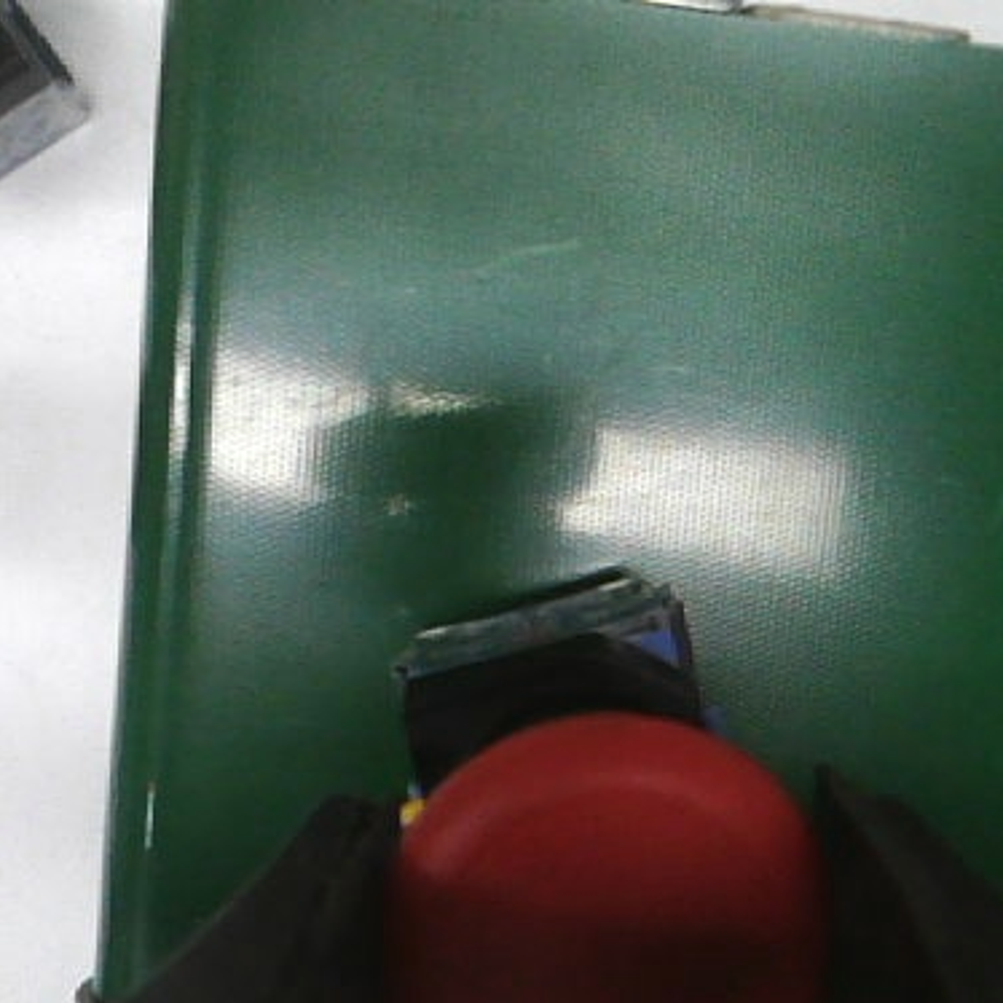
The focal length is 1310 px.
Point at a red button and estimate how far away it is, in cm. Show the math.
Pixel: (607, 891)
Edges: (390, 935), (821, 935)
Apparent size = 821 − 390 = 431 px
Real size ≈ 3.8 cm
Depth = focal length × real size / apparent size = 1310 × 3.8 / 431 = 11.5 cm
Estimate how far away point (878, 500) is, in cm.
19.1
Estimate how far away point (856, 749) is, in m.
0.194
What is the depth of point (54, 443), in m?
0.247
